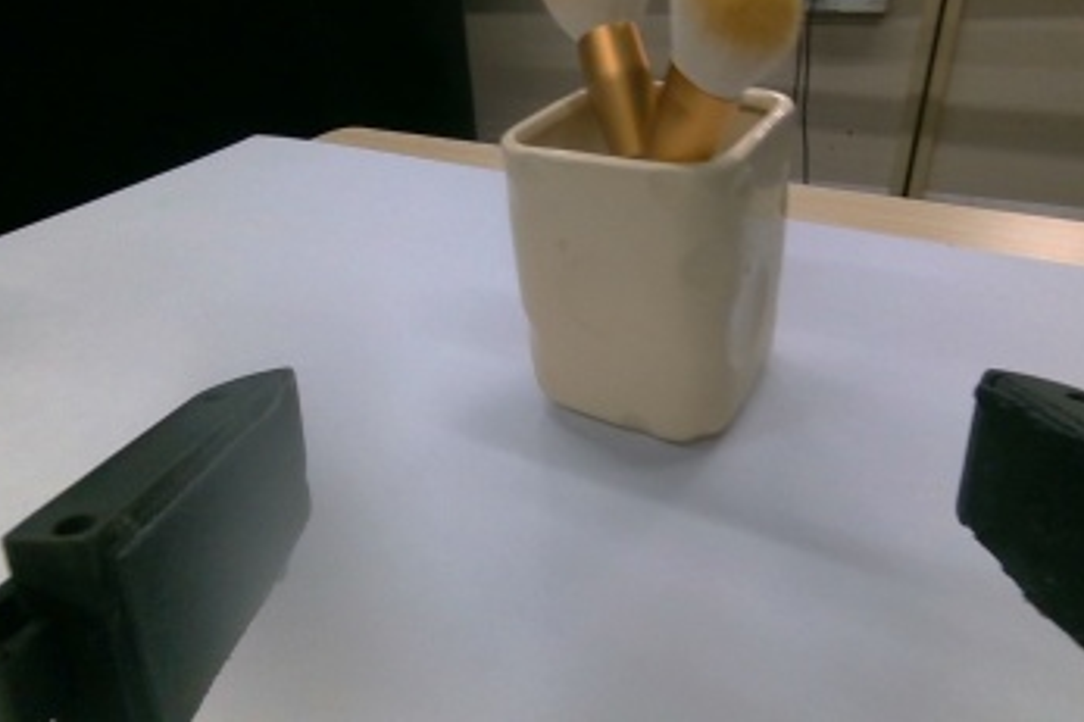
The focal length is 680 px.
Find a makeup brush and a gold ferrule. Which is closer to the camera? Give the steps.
Makeup brush: at (620, 92), depth ≈ 23.9 cm
Gold ferrule: at (695, 114), depth ≈ 18.4 cm
Comparison: 18.4 < 23.9
Closer to the camera: gold ferrule
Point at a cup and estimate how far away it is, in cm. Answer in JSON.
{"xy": [648, 239], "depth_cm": 20.2}
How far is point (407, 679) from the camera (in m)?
0.189
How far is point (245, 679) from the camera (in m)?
0.193
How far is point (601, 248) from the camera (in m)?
0.212
